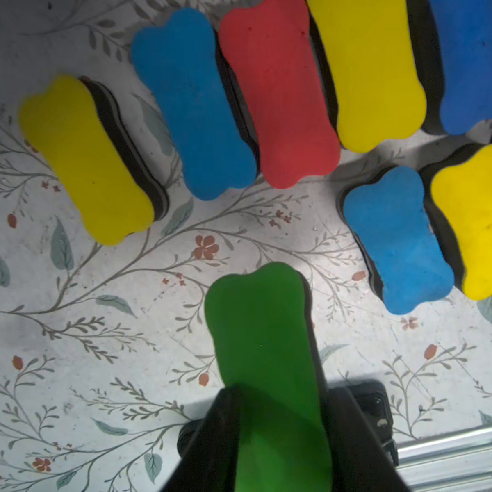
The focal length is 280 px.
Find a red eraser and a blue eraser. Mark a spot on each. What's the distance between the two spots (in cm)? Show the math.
Red eraser: pixel (265, 39), depth ≈ 11.1 cm
Blue eraser: pixel (172, 52), depth ≈ 11.5 cm
Offset in the image plane ≈ 3.9 cm
Depth offset = 11.5 - 11.1 = 0.4 cm
Distance = √(offset in the image plane² + depth offset²) = √(3.9² + 0.4²) = 3.9 cm
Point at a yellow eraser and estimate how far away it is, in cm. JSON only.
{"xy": [60, 124], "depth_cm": 12.4}
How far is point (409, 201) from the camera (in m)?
0.13
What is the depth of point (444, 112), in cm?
11.6
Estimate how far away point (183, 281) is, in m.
0.17
